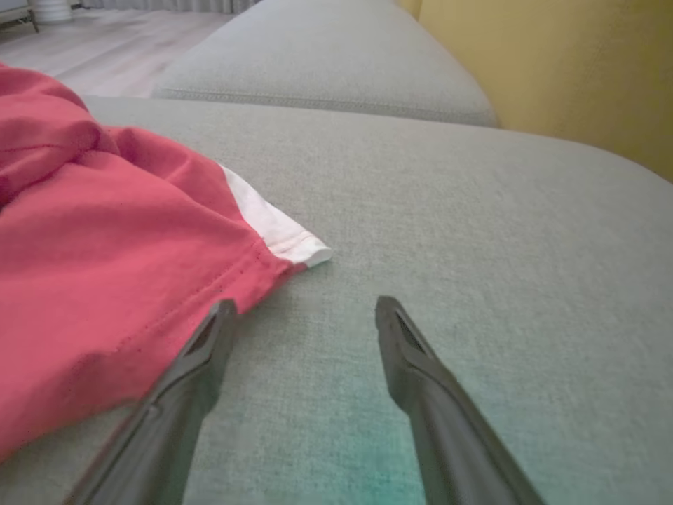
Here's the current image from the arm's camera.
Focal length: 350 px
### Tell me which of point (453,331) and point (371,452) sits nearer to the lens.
point (371,452)

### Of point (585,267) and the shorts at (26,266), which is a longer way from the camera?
point (585,267)

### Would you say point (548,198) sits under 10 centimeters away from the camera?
no

